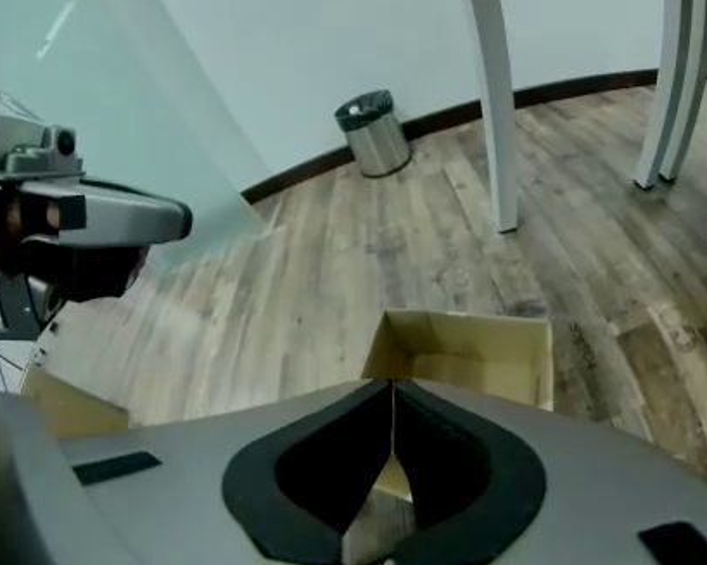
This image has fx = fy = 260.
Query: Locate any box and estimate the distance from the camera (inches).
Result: (465, 349), 19 inches
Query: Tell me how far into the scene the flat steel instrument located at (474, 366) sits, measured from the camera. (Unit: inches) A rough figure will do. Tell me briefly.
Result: I don't see the flat steel instrument anywhere in the frame.
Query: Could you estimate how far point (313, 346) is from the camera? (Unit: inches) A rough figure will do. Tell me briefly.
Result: About 28 inches.
